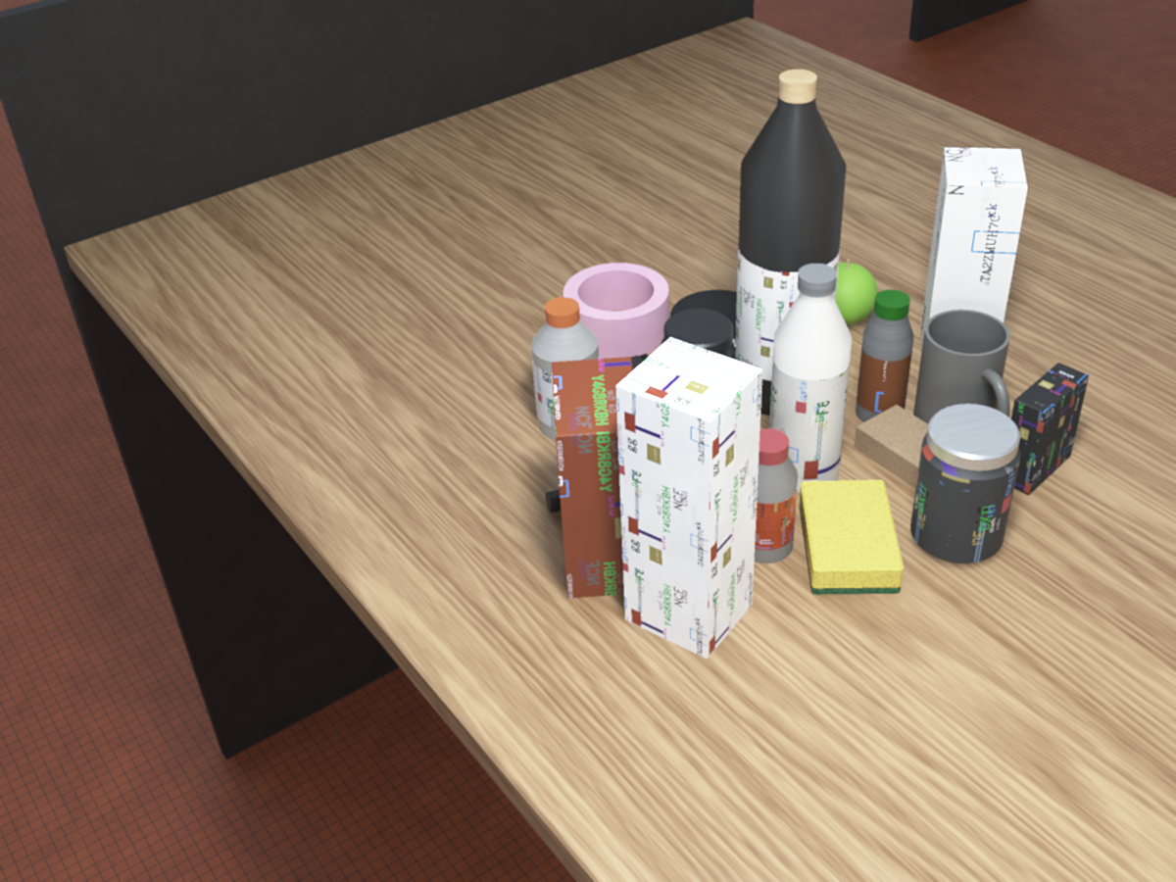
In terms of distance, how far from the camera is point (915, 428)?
46.30 inches

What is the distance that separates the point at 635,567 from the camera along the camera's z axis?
3.287ft

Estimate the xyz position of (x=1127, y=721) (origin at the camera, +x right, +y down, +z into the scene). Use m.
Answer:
(0.381, 0.198, 0.948)

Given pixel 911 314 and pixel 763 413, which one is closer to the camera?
pixel 763 413

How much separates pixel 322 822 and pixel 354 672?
0.26 meters

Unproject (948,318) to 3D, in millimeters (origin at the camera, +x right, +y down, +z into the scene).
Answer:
(315, -107, 1175)

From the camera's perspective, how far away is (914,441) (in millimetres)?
1162

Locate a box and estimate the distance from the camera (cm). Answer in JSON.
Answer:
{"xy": [590, 472], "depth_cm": 98.8}

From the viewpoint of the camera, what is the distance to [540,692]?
99.3cm

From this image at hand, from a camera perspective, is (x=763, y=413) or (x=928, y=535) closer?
(x=928, y=535)

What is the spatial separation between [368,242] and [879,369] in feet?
2.07

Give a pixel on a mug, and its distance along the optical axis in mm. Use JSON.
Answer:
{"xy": [962, 370], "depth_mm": 1130}

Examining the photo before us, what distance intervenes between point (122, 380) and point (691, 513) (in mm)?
1001

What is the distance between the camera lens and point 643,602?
3.344 feet

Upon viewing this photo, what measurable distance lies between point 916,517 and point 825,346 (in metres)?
0.16

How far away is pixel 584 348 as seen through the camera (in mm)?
1173

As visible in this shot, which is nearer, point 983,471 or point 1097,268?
point 983,471

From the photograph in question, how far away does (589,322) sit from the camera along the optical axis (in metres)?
1.30

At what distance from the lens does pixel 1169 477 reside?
1149mm
